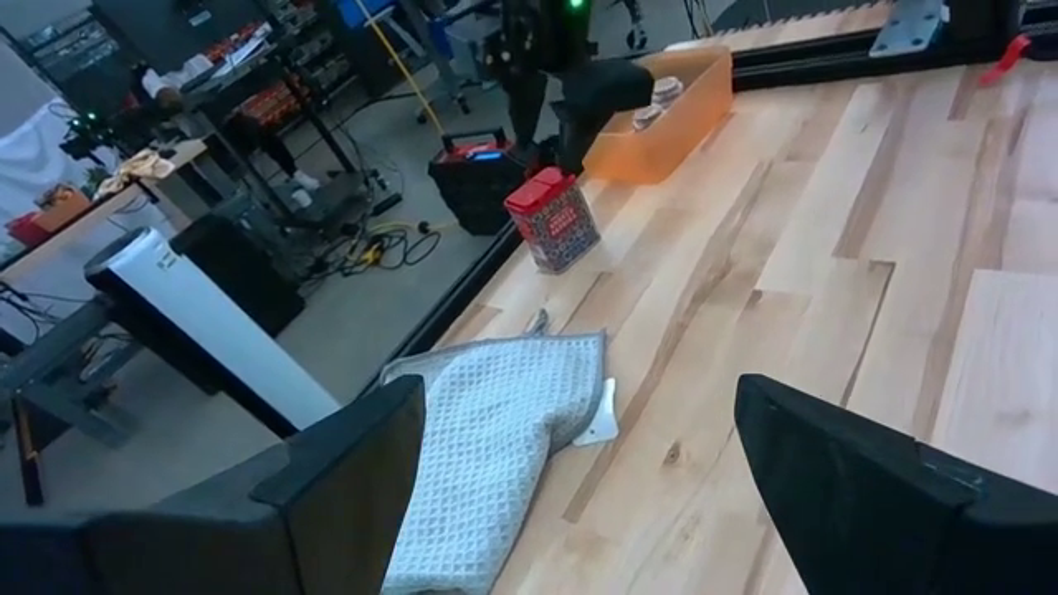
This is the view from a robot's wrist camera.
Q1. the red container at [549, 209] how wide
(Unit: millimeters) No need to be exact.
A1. 71 millimeters

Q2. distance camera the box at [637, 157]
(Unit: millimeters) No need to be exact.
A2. 578 millimeters

